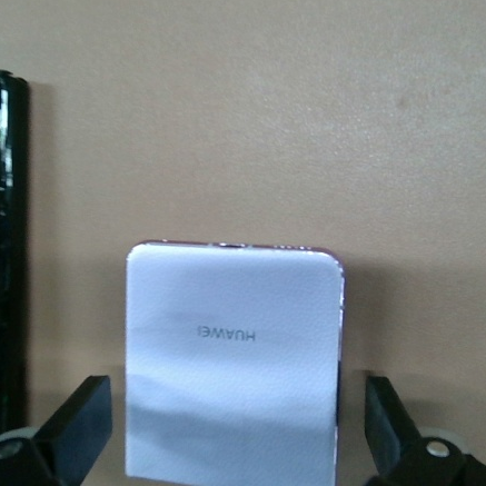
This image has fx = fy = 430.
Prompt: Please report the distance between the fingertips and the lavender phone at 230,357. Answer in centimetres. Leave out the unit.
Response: 2.9

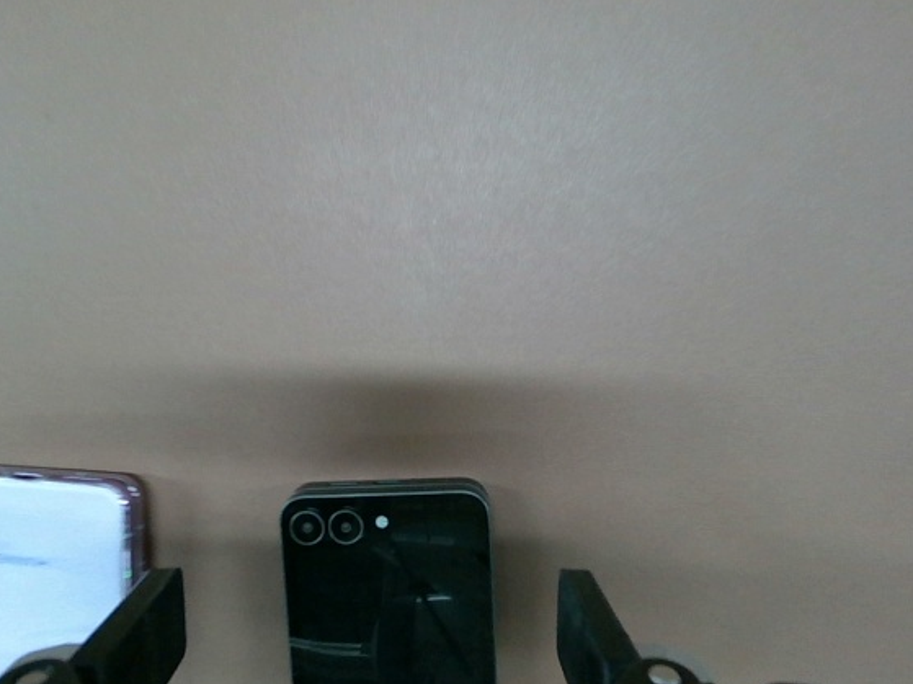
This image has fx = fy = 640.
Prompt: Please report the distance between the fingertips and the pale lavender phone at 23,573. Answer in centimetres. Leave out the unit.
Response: 13.8

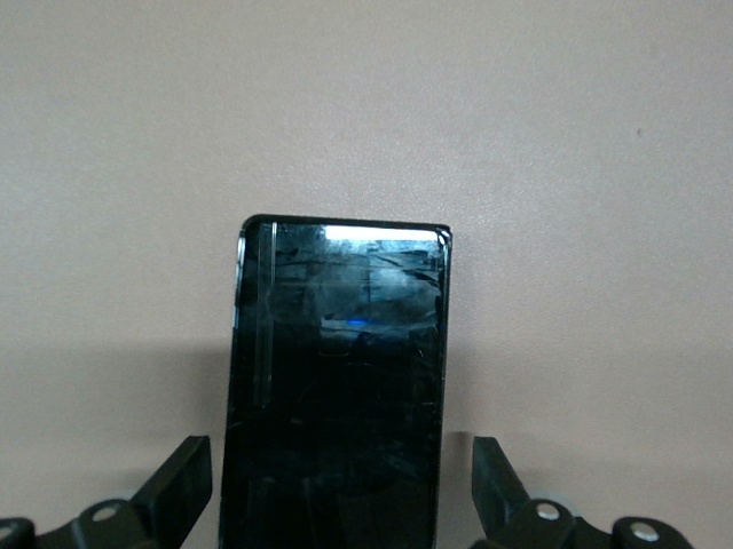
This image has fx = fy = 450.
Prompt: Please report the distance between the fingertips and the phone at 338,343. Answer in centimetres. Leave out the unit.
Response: 4.9

